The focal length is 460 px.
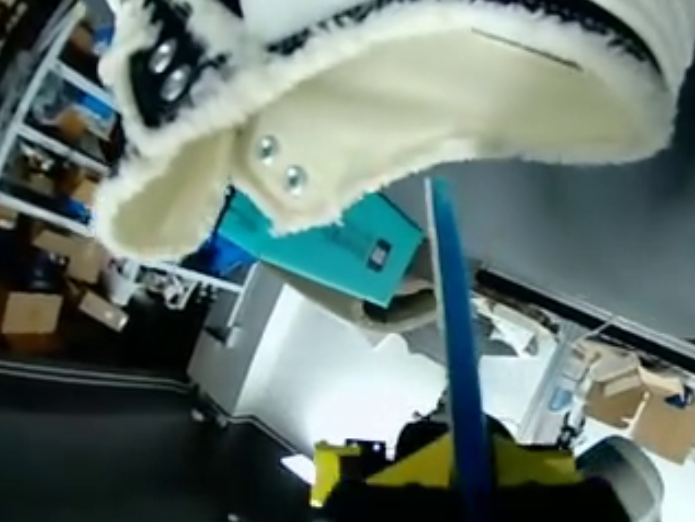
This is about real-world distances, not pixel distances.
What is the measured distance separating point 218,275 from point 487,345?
226.9cm

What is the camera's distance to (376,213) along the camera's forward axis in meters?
0.653

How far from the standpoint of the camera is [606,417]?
1.529 m

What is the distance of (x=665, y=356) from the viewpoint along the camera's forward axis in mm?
1049

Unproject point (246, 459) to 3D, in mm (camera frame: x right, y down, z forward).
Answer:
(-1083, 1910, 4194)

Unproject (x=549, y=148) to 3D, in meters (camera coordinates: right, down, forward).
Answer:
(0.059, -0.034, 0.125)

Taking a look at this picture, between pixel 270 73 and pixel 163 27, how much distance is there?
6.3 centimetres

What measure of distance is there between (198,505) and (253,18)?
179.69 inches

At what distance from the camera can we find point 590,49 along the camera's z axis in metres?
0.078

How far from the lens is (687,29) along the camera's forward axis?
3.16 inches

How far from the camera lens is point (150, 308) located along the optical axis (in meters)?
3.896

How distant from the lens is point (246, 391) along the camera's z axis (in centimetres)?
423.6

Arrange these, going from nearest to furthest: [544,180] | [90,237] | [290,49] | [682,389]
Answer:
[290,49] → [544,180] → [682,389] → [90,237]

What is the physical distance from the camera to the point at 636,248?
30.2 cm

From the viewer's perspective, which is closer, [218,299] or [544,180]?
[544,180]

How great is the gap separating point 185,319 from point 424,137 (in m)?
4.479

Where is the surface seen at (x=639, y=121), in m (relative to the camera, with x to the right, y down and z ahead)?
(0.068, -0.034, 0.090)

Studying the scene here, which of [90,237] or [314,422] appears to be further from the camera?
[314,422]

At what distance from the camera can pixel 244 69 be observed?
100 millimetres

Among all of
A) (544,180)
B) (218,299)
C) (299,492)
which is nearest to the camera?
(544,180)

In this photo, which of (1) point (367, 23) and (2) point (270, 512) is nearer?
(1) point (367, 23)

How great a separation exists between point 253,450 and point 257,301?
1463 mm

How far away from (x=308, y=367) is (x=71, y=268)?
2.247 metres
